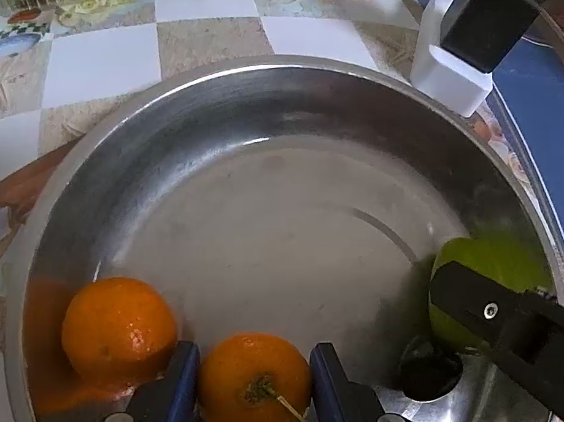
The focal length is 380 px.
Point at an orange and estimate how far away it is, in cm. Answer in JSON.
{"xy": [248, 370], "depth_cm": 10.5}
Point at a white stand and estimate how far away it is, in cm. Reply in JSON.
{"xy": [439, 74], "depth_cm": 19.2}
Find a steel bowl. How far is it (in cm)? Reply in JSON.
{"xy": [282, 195], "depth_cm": 16.8}
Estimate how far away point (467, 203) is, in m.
0.170
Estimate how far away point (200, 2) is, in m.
0.210
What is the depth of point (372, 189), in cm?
17.6
